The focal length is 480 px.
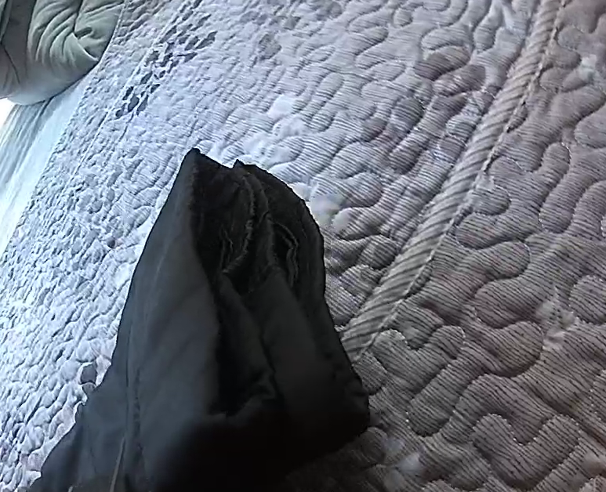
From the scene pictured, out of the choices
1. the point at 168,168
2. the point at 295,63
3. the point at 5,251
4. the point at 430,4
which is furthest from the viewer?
the point at 5,251

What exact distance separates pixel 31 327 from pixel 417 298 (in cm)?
43.0

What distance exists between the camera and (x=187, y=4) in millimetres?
582

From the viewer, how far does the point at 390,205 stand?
9.98 inches

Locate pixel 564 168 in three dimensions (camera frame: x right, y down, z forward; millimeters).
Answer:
(128, -41, 207)

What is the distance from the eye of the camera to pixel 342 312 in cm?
23.8

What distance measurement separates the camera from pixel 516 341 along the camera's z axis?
0.615 ft

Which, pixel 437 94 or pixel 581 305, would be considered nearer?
pixel 581 305

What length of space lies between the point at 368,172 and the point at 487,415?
0.145 meters

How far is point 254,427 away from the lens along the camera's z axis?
0.079 m

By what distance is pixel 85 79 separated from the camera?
2.634 feet

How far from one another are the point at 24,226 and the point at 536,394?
0.717 metres

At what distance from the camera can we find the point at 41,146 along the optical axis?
2.660ft

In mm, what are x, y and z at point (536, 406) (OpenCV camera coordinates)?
(98, 58, 171)

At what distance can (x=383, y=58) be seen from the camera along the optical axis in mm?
304

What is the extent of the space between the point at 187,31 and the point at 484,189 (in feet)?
1.459

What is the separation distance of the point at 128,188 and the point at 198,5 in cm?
28.8

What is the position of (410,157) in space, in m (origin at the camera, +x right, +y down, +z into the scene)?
(0.061, -0.050, 0.260)

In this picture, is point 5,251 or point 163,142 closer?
point 163,142

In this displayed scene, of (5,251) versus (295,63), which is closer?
(295,63)

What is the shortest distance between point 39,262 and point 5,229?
11.52 inches

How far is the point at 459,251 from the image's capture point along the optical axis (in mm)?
222

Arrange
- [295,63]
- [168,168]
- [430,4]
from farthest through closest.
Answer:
[168,168] → [295,63] → [430,4]
